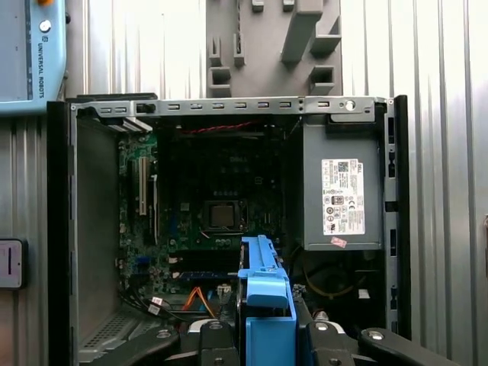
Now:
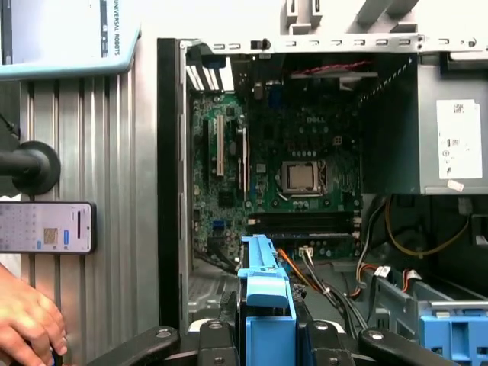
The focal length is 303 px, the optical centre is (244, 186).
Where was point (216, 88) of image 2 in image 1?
[139, 130]
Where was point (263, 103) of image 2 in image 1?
[184, 144]
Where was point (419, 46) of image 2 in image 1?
[300, 108]
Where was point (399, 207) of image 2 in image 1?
hidden
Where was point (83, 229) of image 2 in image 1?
[14, 265]
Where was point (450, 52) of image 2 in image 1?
[330, 114]
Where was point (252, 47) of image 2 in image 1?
[138, 111]
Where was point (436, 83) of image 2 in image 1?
[322, 142]
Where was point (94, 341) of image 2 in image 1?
out of view
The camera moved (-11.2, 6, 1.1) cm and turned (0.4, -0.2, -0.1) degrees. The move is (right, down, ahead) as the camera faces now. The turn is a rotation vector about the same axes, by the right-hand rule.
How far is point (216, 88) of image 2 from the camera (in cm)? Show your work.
Same point in image 1: (139, 130)
Lens distortion: small
Without the rotation = (139, 130) rotated by (-0.4, 0.2, 0.1) degrees = (140, 132)
Parallax in x = 140 − 216 = -76 px
Pixels from centre = 140 − 244 = -104 px
Depth = (focal length × move right − pixels from centre × move ahead) ÷ parallax = (303 × (-11.2) − (-104) × 1.1) ÷ (-76) = (-3393.6 − (-114.4)) ÷ (-76) = -3279.2 ÷ (-76) = 43.1 cm
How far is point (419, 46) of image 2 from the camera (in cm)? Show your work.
Same point in image 1: (300, 108)
Lens distortion: small
Without the rotation = (300, 108) rotated by (-0.4, 0.2, 0.1) degrees = (301, 110)
Parallax in x = 301 − 419 = -118 px
Pixels from centre = 301 − 244 = 57 px
Depth = (focal length × move right − pixels from centre × move ahead) ÷ parallax = (303 × (-11.2) − 57 × 1.1) ÷ (-118) = (-3393.6 − 62.7) ÷ (-118) = -3456.3 ÷ (-118) = 29.3 cm
